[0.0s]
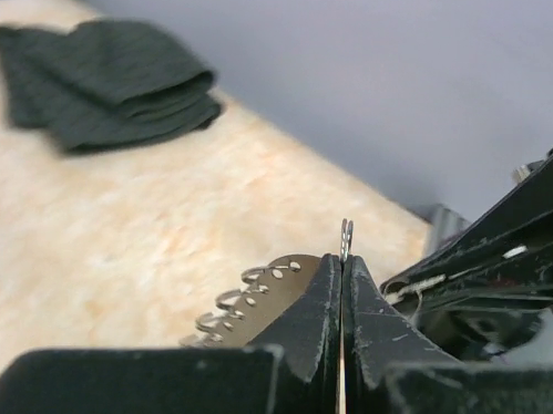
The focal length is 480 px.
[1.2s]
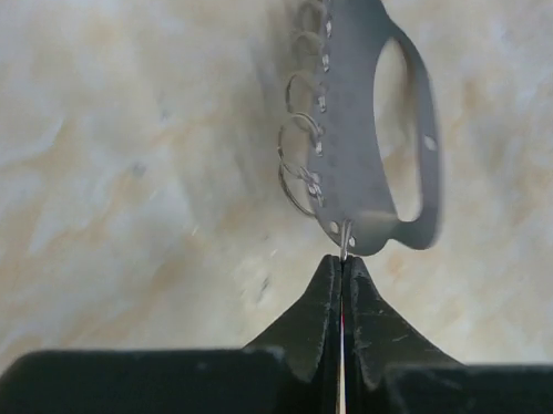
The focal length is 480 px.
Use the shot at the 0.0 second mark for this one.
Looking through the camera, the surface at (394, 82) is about 717 mm away.
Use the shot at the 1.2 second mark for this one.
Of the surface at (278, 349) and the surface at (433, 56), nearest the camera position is the surface at (278, 349).
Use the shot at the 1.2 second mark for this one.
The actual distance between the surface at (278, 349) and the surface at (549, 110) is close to 307 mm.
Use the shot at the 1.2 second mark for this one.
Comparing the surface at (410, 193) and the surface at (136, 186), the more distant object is the surface at (410, 193).
